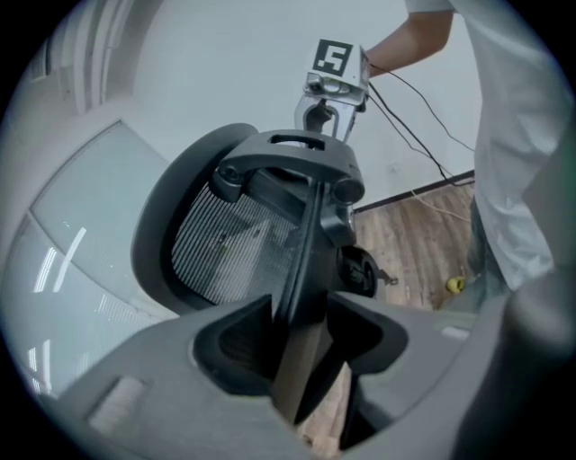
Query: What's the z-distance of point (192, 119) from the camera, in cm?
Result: 80.3
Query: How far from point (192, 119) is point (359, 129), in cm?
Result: 132.2
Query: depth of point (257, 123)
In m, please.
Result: 0.821
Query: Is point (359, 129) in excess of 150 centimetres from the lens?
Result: No
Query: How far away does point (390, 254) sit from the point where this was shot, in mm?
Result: 881
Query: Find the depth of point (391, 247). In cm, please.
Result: 90.4
